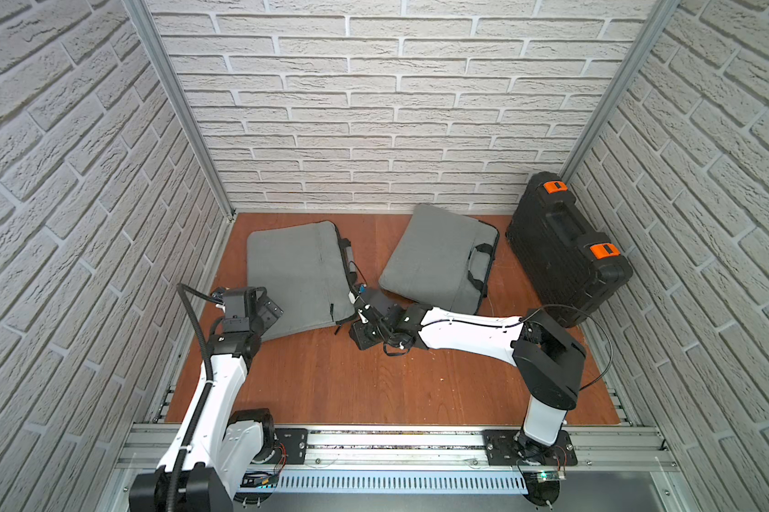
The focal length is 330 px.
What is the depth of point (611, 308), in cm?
93.0
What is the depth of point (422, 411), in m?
0.812
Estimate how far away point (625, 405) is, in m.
0.867
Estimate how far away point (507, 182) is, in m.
1.177
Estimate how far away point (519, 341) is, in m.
0.489
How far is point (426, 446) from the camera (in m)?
0.769
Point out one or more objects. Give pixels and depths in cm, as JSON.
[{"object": "aluminium base rail", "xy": [418, 448], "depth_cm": 76.7}, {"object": "black tool case orange latches", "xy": [566, 261], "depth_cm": 85.5}]
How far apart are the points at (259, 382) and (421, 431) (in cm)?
42.2
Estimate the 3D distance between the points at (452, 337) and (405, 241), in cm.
57.1
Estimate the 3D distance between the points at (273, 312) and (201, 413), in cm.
31.7
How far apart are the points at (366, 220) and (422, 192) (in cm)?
22.8
